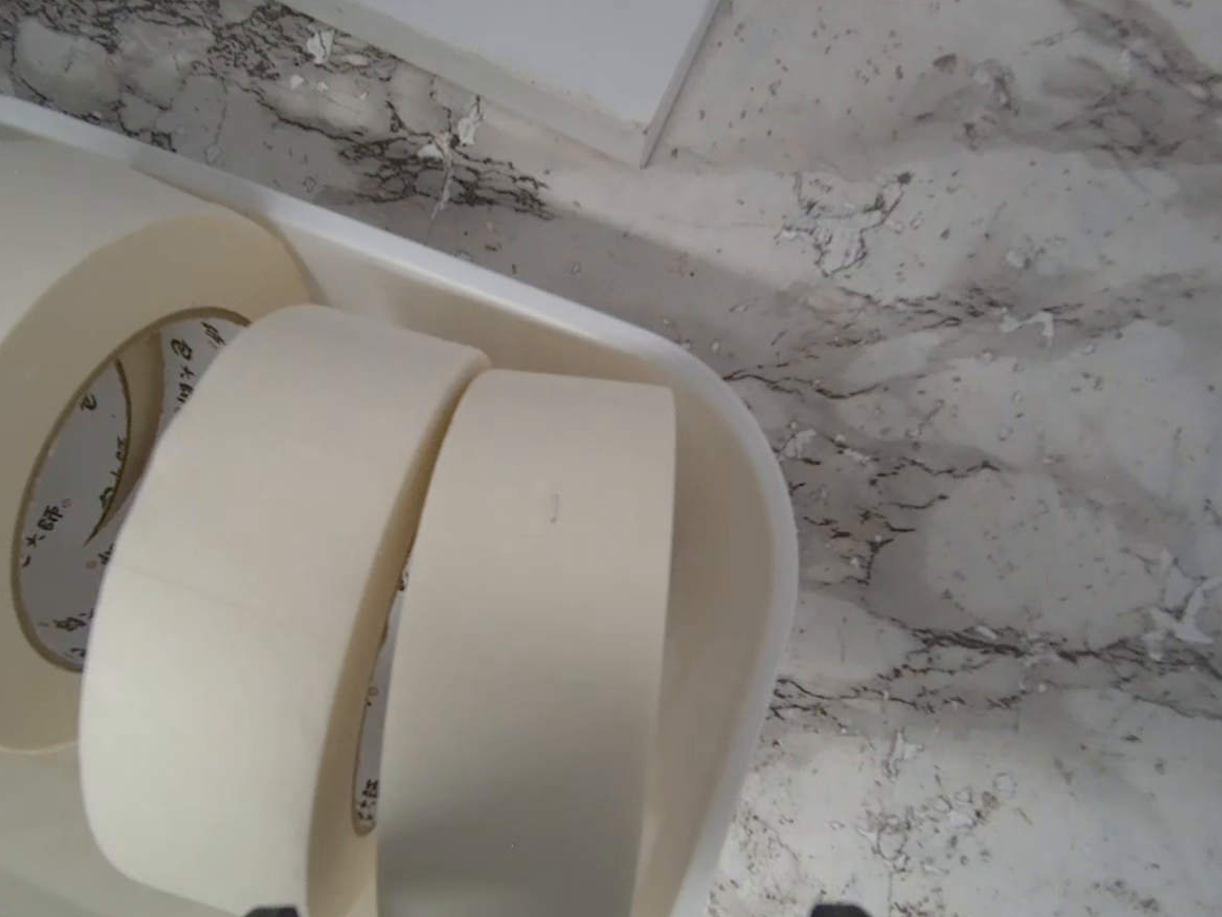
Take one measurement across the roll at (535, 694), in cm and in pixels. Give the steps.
Real span ≈ 3.8 cm
Opposite edges: (392, 680), (657, 707)
Span in pixels = sqrt((657 - 392)^2 + (707 - 680)^2) = 266 px
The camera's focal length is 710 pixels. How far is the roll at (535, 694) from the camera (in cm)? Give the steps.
Depth = focal length * real span / span in pixels = 710 * 3.8 / 266 = 10.1 cm
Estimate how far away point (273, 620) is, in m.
0.099
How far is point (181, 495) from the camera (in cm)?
10.3
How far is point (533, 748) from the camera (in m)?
0.100
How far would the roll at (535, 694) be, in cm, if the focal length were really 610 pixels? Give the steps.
Depth = focal length * real span / span in pixels = 610 * 3.8 / 266 = 8.7 cm
